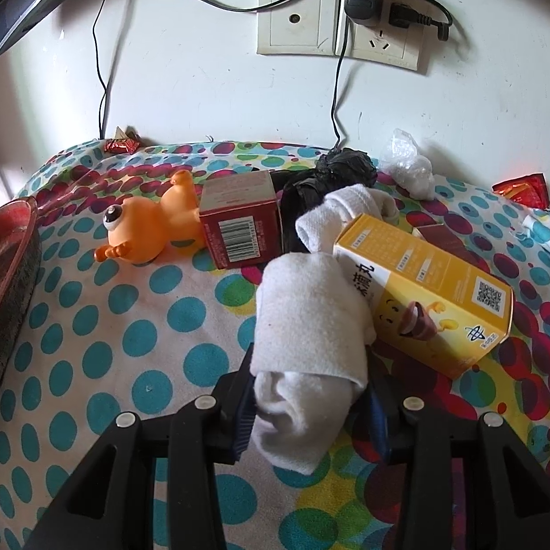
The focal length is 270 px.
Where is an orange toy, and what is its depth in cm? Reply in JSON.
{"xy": [141, 226], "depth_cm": 14.3}
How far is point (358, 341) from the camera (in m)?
0.094
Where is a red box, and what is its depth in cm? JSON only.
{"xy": [237, 206], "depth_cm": 14.0}
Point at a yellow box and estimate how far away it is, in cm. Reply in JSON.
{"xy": [436, 307], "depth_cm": 10.4}
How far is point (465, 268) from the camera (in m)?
0.111
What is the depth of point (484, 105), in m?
0.210
